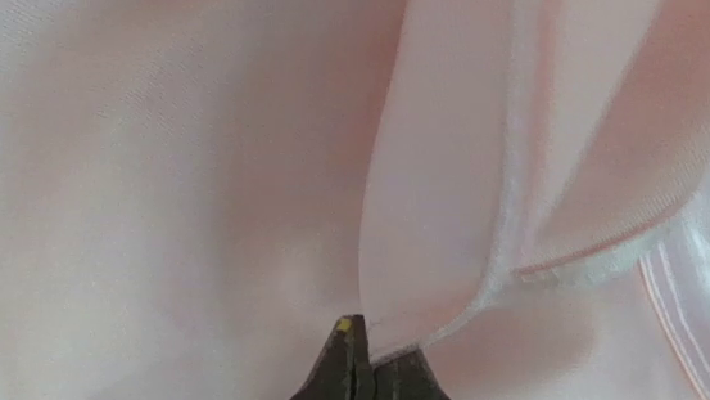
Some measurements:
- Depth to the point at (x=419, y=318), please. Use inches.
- 7.2 in, roughly.
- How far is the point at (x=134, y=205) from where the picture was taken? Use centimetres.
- Somewhere near 15.1 cm.
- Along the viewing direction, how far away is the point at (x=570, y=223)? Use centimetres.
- 17.7 cm or so.
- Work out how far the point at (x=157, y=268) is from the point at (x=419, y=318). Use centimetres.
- Somewhere around 5.8 cm.
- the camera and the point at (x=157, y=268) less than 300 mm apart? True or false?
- true
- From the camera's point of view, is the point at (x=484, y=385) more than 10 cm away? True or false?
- true
